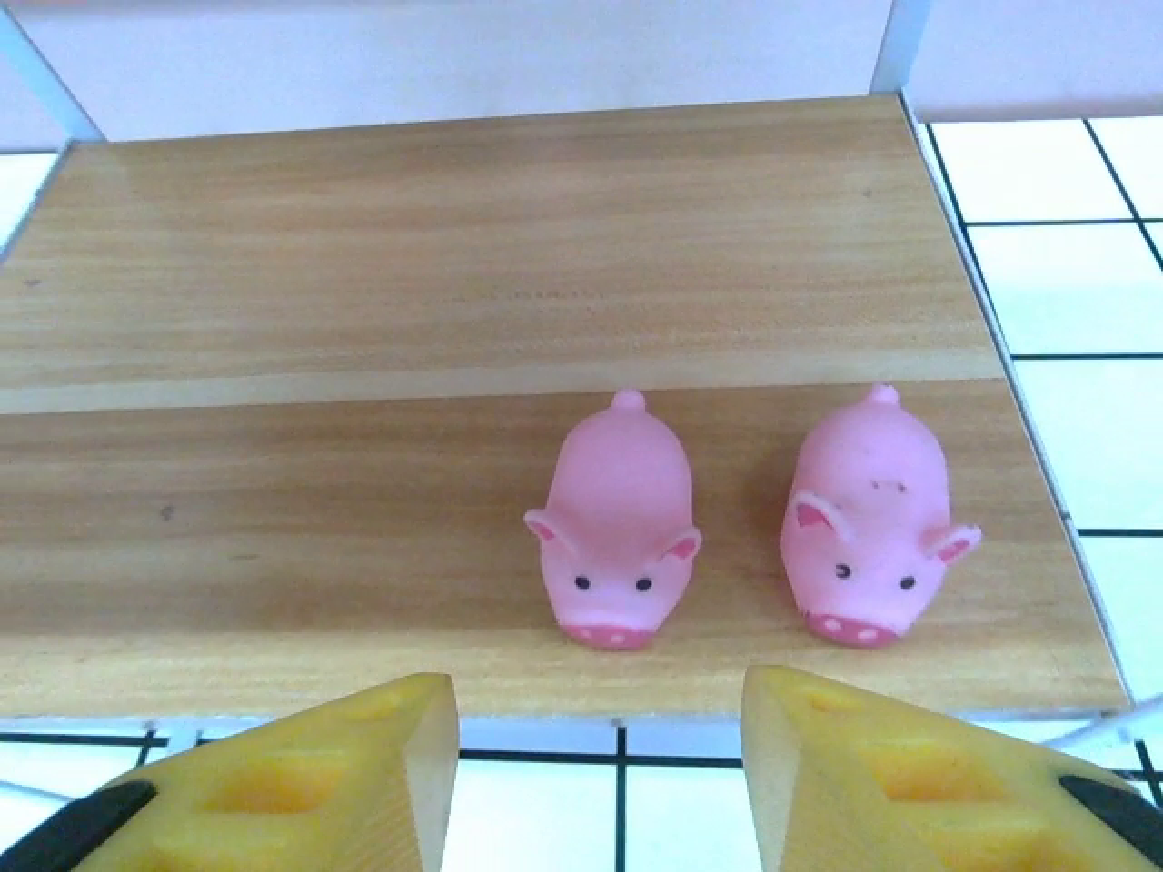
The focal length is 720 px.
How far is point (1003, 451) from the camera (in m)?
0.164
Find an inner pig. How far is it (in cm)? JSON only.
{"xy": [618, 527], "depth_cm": 13.4}
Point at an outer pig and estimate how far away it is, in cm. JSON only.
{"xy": [873, 518], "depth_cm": 13.0}
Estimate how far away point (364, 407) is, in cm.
18.4
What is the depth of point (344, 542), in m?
0.163
